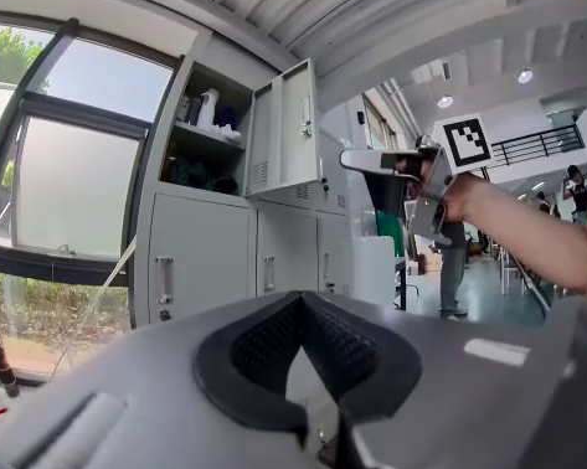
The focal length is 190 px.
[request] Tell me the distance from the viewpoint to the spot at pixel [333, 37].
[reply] About 104.7 cm
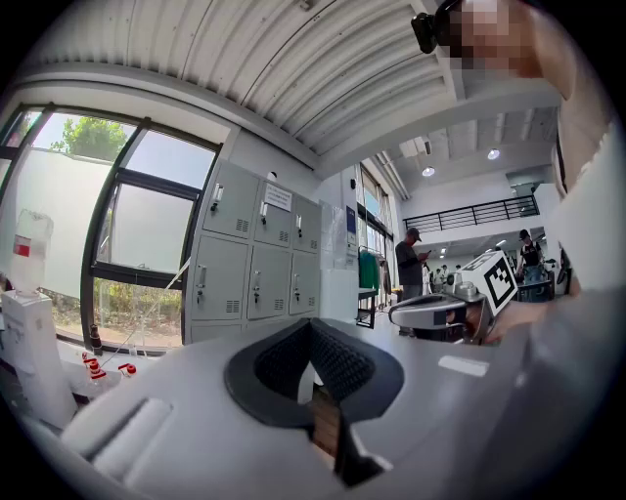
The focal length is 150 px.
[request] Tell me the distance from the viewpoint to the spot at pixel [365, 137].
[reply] About 143.1 cm
